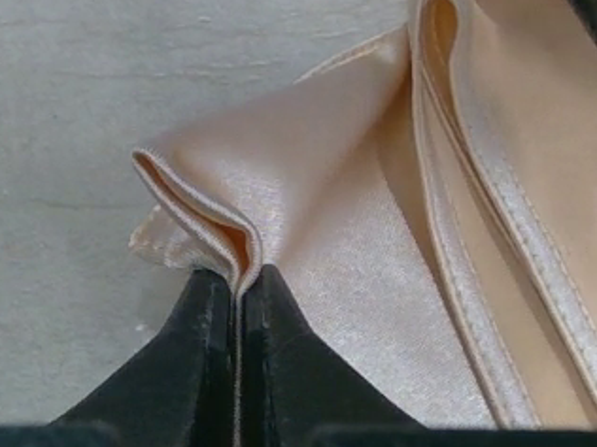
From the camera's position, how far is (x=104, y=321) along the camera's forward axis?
16.0 cm

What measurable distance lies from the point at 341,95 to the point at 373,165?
0.64 inches

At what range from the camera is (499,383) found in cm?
15.8

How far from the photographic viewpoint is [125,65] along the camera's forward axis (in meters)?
0.184

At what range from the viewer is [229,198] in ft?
0.487

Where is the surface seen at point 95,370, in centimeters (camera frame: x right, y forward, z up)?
(-3.9, 15.6, -2.8)

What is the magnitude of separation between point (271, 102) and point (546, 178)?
0.195 feet

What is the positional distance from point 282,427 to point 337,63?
0.111 m

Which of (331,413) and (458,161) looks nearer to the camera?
(331,413)

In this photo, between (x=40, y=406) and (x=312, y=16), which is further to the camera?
(x=312, y=16)

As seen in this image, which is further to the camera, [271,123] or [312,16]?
[312,16]

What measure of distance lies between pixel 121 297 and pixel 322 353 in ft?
0.237

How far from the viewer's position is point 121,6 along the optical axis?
0.624 ft

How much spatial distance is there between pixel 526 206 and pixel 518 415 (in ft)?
0.138

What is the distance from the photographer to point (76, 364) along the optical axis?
0.156 m

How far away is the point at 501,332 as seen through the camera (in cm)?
16.2

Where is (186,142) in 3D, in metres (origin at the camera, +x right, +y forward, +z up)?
(-0.022, 0.155, 0.015)

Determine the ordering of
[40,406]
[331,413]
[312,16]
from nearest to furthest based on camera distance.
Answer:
[331,413], [40,406], [312,16]

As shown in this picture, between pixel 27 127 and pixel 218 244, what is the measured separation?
5.8 cm

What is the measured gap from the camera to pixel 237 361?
0.101 m

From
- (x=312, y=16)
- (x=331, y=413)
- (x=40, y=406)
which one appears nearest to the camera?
(x=331, y=413)

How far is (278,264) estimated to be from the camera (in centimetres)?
15.6

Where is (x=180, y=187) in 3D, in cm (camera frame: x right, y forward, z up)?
(-2.2, 14.8, 0.7)
